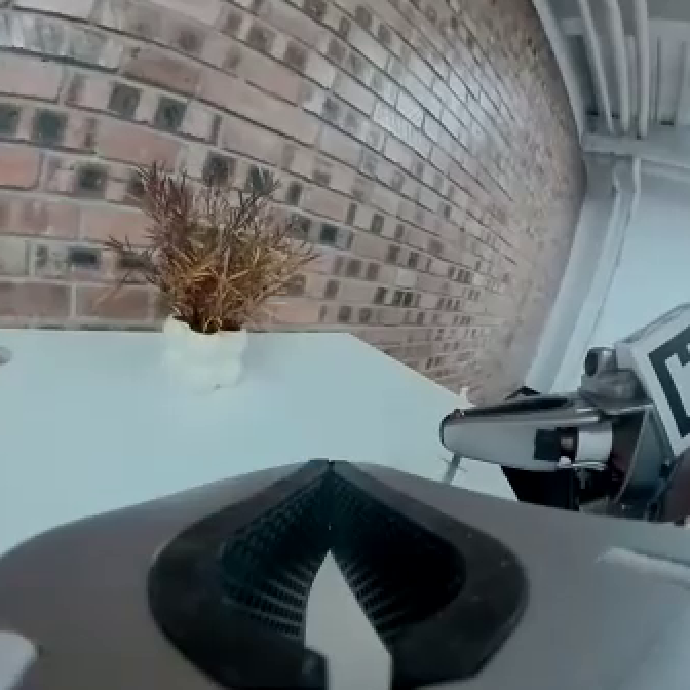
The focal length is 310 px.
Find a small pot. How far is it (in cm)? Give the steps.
Position in the image: (206, 362)
Edges: (165, 350), (240, 363)
Span in the image = sqrt((240 - 165)^2 + (363 - 350)^2) = 76 px
Actual span: about 9.4 cm
Distance = focal length * actual span / span in the image = 310 * 9.4 / 76 = 38.3 cm
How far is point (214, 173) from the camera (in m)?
0.462
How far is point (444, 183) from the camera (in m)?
0.849
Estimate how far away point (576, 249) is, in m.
2.498
